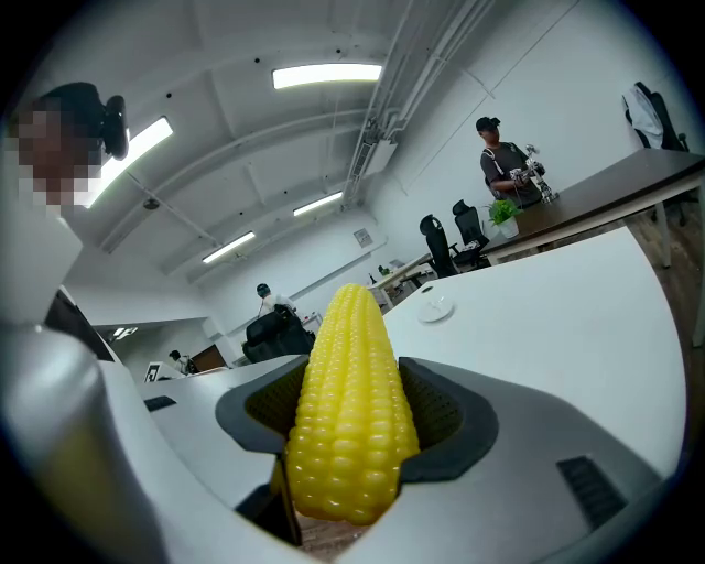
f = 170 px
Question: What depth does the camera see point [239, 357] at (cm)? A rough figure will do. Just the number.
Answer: 388

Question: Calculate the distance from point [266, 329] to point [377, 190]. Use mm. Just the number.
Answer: 4563

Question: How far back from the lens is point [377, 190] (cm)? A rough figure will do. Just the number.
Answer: 443

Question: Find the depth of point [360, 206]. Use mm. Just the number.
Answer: 5368

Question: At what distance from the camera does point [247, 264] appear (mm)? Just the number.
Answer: 4358

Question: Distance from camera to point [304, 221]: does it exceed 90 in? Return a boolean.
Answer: true

